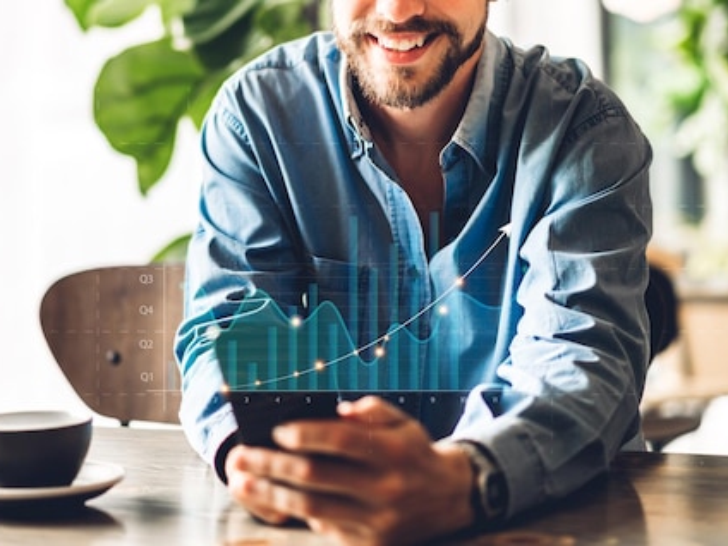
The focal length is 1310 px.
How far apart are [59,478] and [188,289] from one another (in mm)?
361

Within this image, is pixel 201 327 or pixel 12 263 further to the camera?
pixel 12 263

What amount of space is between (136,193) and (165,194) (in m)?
0.07

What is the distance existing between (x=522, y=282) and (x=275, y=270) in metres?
0.24

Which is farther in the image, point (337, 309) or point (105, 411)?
point (105, 411)

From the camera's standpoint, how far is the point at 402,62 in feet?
3.97

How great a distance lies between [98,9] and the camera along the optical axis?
221cm

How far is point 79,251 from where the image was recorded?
2.64 m

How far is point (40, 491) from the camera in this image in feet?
2.93

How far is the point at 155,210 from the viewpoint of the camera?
2.68 m

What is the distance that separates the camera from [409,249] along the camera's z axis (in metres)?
1.13

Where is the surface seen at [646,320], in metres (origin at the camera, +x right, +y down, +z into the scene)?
(0.25, 0.04, 1.18)

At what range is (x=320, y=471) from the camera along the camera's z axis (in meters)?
0.80

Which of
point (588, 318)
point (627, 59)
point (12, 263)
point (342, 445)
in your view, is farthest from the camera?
point (627, 59)

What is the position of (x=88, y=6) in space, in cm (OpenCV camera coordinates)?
(-47, -45, 222)

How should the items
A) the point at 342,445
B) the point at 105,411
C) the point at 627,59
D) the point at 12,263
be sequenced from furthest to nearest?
1. the point at 627,59
2. the point at 12,263
3. the point at 105,411
4. the point at 342,445

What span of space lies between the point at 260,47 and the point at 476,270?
124 cm

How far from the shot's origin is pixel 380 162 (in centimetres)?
123

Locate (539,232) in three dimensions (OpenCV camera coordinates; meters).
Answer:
(0.15, -0.04, 1.14)

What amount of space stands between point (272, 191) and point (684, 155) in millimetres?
4169

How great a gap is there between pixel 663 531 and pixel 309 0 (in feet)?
5.35

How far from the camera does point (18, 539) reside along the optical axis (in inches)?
33.3
